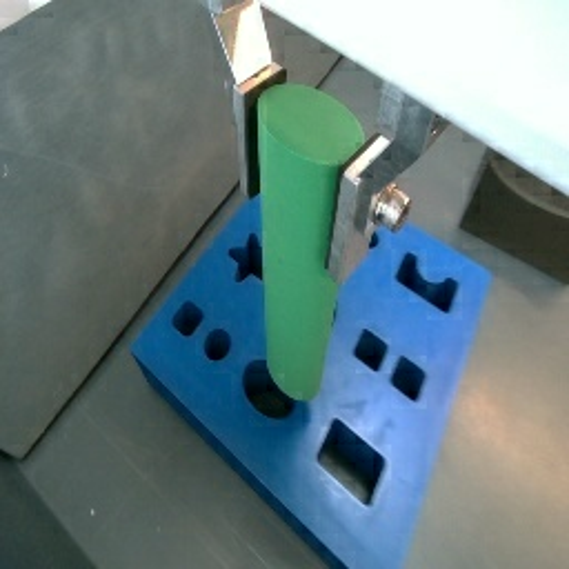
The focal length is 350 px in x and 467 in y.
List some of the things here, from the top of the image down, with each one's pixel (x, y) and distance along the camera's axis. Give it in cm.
1. dark brown curved block: [510, 210], 36.3 cm
2. blue shape sorter block: [350, 467], 28.6 cm

